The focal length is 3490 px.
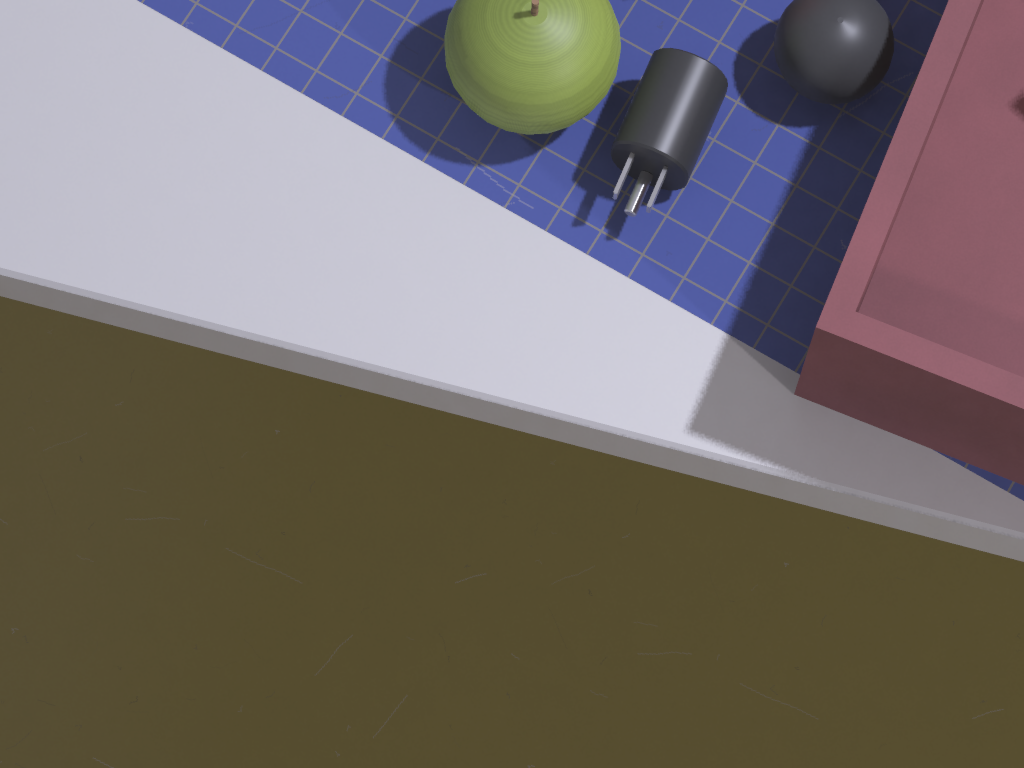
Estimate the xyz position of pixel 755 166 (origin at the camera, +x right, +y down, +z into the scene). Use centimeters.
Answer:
(8.7, -7.8, 125.3)

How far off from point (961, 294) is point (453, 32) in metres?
0.202

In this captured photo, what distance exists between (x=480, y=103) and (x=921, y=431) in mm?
192

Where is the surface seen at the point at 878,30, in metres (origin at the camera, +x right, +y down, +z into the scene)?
(0.129, -0.125, 1.229)

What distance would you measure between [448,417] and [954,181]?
2.205 ft

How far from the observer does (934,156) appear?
125.3cm

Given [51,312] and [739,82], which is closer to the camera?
[739,82]

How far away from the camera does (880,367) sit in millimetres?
1167

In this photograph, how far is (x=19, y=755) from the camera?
1827 millimetres

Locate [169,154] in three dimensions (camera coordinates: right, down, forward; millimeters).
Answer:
(-123, -82, 1251)

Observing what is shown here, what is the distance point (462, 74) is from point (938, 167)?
0.176 m

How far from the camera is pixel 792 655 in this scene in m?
1.852

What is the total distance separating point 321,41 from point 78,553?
0.654m

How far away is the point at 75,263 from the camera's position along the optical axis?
1.238m

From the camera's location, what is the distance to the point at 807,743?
1.837 meters

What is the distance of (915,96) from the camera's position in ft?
3.877

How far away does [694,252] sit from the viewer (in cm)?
124.3

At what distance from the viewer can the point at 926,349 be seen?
3.788 feet

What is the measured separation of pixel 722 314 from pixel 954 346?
0.082 m

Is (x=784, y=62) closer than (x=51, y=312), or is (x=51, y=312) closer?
(x=784, y=62)
